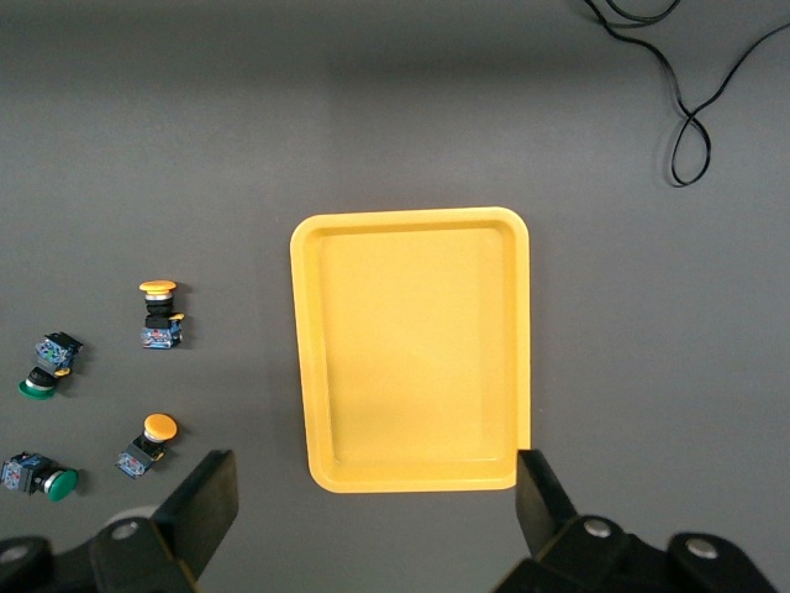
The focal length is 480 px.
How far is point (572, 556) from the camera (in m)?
0.095
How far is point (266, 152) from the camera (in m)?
0.554
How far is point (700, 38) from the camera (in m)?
0.511
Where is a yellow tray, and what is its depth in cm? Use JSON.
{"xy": [410, 350], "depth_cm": 57.8}
